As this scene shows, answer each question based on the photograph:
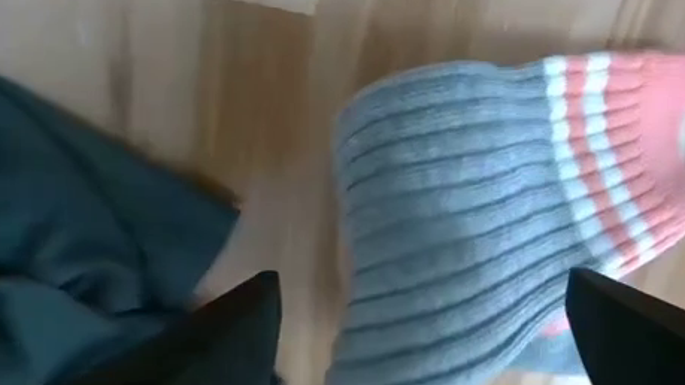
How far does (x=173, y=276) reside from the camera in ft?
0.538

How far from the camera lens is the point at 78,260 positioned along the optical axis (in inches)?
6.23

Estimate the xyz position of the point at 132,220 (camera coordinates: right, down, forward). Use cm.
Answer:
(-6.7, 0.9, 16.0)

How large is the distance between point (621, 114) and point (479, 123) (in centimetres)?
5.8

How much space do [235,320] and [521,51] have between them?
12.6 cm

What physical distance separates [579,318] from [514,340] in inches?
1.58

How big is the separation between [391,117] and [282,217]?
5.0cm

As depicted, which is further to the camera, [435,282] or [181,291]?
[181,291]

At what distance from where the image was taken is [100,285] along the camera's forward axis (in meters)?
0.165

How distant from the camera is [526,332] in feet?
0.444

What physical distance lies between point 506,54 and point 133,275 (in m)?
0.143

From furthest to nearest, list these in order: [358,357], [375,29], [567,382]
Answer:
[567,382], [375,29], [358,357]

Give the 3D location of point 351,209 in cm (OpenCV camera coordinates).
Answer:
(0.3, 0.5, 13.6)

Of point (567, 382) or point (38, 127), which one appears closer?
point (38, 127)

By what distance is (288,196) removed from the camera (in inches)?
6.19

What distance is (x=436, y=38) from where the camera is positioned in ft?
0.487

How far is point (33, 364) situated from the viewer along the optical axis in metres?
0.155

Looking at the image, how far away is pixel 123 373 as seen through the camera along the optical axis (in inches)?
2.48

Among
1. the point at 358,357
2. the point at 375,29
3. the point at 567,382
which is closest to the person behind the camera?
the point at 358,357

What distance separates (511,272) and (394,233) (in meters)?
0.037

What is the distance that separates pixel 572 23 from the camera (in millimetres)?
154

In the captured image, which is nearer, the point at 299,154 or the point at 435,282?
the point at 435,282

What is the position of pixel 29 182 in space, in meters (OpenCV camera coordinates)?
(-0.092, -0.003, 0.151)
